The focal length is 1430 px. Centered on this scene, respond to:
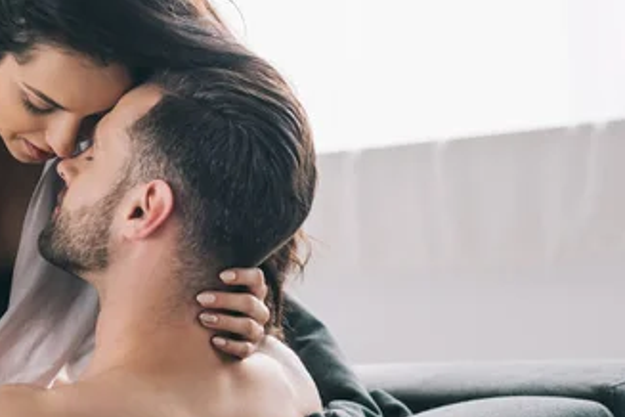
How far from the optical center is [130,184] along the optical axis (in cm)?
149

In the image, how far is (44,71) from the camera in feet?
5.21

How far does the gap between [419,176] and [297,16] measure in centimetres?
67

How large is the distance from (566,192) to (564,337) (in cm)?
43

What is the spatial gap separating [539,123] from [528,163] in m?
0.13

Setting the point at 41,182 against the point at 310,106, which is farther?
the point at 310,106

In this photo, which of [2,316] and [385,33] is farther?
[385,33]

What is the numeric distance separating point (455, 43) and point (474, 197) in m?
0.44

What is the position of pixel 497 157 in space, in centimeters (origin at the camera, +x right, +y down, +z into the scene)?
(49, -14, 385)

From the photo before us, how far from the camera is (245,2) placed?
14.6ft

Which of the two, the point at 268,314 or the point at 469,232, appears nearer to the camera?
the point at 268,314

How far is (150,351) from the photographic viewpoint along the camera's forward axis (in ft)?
4.68

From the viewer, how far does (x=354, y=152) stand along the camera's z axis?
415cm

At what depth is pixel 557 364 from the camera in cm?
199

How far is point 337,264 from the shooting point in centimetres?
421

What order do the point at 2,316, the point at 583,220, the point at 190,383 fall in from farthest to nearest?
the point at 583,220
the point at 2,316
the point at 190,383

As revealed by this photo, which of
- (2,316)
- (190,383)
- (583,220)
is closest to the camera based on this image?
(190,383)

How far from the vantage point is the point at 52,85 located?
1.59m

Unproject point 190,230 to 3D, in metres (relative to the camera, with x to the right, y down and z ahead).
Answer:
(-0.13, 0.02, 1.47)

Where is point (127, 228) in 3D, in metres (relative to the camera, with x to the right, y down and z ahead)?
(-0.19, 0.02, 1.48)

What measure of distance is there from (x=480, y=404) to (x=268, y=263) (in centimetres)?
30

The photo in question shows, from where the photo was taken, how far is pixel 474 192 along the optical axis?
3.89 meters

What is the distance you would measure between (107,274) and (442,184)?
8.24 ft
